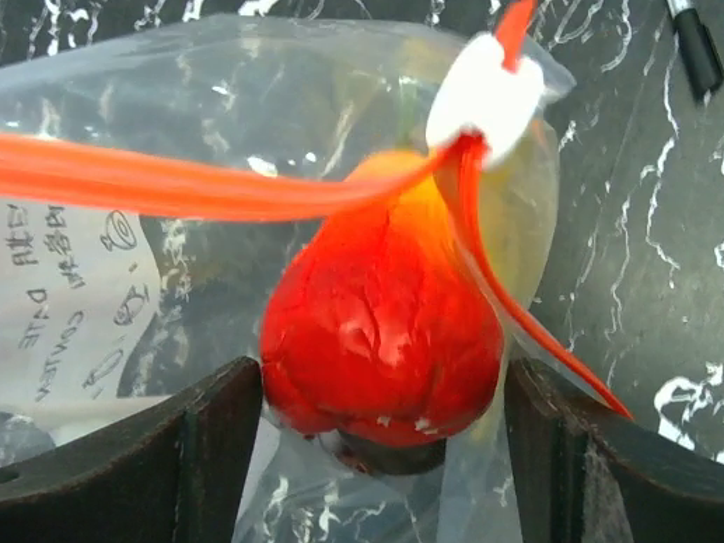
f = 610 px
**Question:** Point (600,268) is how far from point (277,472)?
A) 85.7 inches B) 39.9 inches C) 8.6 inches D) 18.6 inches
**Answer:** C) 8.6 inches

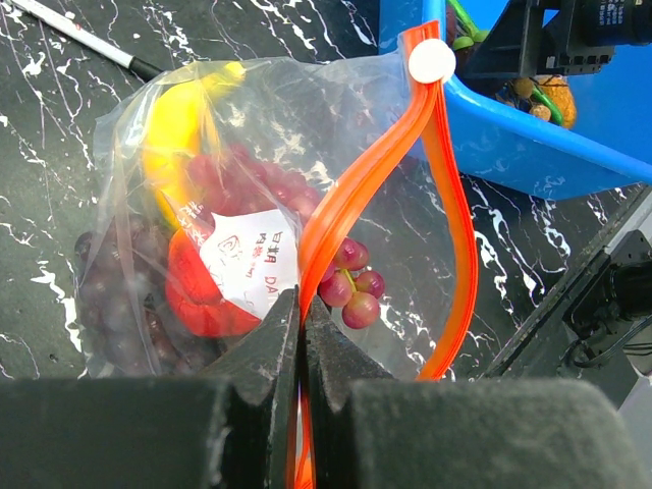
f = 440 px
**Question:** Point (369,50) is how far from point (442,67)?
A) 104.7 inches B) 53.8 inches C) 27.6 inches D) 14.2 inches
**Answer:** D) 14.2 inches

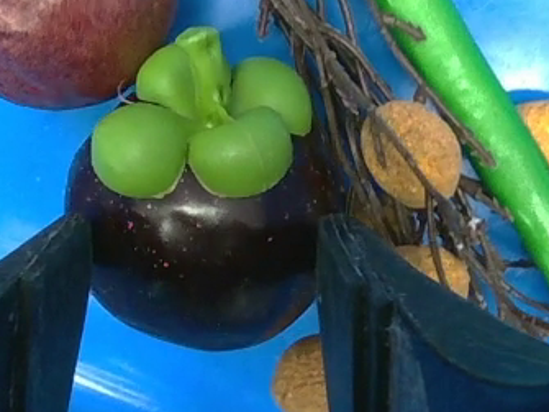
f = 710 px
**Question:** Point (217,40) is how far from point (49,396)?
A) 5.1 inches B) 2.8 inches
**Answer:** B) 2.8 inches

